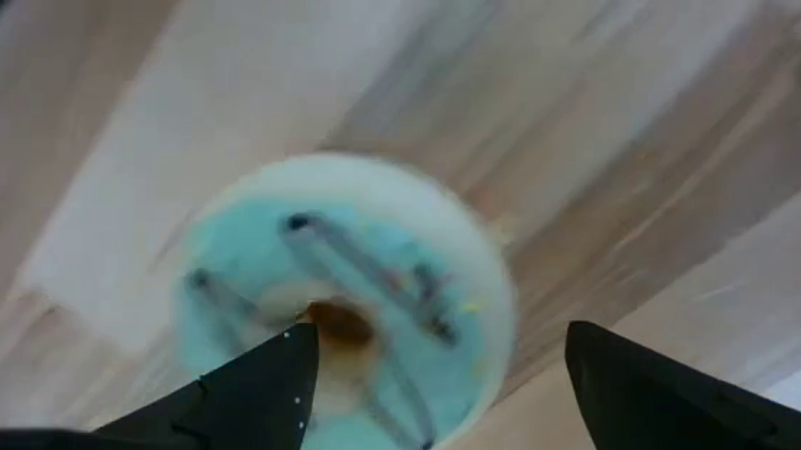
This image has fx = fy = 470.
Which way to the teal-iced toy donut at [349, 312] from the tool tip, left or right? Left.
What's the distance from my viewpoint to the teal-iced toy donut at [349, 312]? 10.3 centimetres.
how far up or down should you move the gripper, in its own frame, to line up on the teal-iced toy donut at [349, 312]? 1.0 centimetres up.
